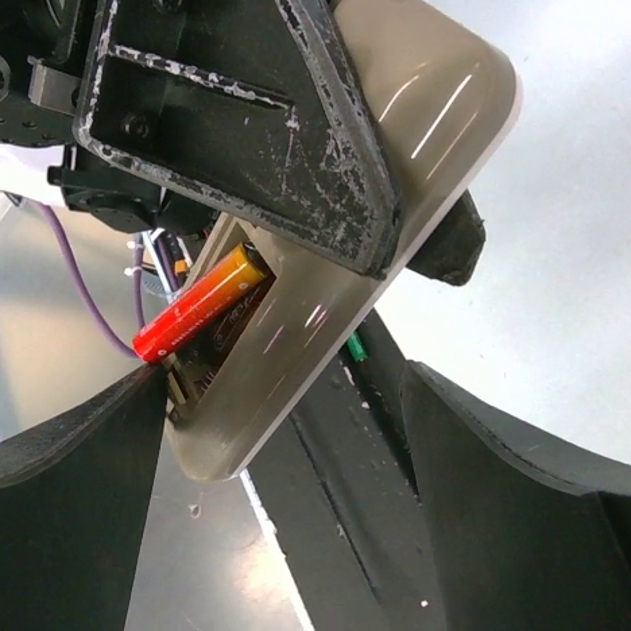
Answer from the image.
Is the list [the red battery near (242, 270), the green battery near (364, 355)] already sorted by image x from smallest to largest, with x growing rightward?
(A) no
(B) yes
B
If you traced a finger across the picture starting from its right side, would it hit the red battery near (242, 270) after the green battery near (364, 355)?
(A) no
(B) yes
B
